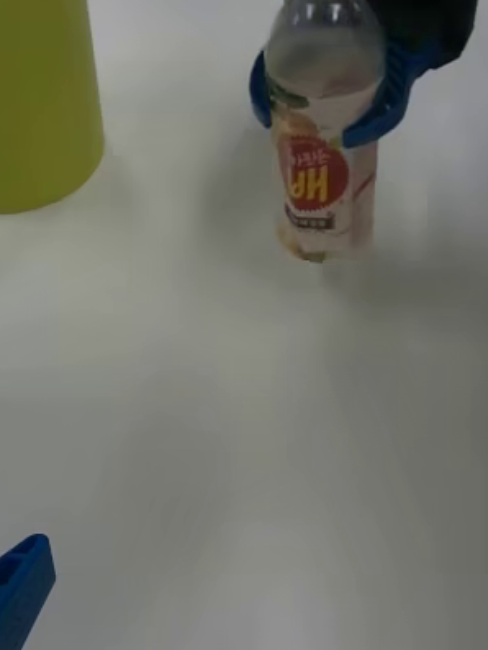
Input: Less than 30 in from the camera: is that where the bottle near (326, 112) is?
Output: yep
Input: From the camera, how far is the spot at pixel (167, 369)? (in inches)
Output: about 18.1 in
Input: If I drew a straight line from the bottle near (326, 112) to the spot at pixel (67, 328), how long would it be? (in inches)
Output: about 10.0 in
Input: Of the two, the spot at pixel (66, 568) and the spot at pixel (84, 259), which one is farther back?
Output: the spot at pixel (84, 259)
